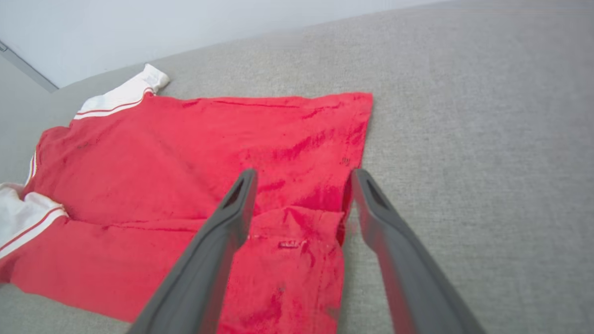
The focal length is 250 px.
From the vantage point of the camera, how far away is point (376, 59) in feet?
0.872

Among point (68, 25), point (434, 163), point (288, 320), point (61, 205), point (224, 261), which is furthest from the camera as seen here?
point (68, 25)

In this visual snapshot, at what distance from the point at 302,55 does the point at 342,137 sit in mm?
162

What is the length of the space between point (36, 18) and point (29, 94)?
30.2 cm

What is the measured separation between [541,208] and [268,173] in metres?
0.191

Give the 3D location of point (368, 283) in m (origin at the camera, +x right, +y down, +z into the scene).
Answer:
(0.045, 0.074, 0.154)

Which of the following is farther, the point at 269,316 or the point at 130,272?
the point at 130,272

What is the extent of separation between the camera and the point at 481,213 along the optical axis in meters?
0.155

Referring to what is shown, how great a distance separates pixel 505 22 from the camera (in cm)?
25.9

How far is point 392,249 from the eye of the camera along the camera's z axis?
0.229 feet

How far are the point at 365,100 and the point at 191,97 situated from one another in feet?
0.745

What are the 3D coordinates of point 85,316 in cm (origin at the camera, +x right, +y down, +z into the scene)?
(-17.6, 12.5, 19.8)

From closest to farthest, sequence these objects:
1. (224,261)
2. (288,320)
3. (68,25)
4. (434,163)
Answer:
(224,261) < (288,320) < (434,163) < (68,25)

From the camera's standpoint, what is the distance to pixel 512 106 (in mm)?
191

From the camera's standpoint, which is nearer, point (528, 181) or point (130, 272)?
point (528, 181)

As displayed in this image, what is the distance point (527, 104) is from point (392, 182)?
0.437ft

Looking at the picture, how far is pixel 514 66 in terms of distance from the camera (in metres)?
0.215

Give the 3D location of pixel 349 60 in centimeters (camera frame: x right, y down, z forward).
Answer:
(6.1, -12.4, 27.8)

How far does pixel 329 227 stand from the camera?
0.516ft

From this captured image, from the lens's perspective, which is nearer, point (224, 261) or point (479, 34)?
point (224, 261)

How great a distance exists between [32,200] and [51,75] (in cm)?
85.8

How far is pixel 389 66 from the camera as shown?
0.254 meters

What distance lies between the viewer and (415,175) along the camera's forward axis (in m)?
0.179
